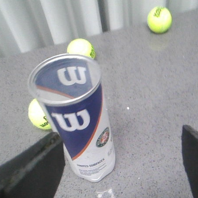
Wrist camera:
> Does the tennis can located at (82, 126) lie on the left-hand or right-hand side of the gripper?
Left
> How far forward, along the gripper's axis, is the tennis can located at (82, 126) from the tips of the jaws? No need to be exact.
105mm
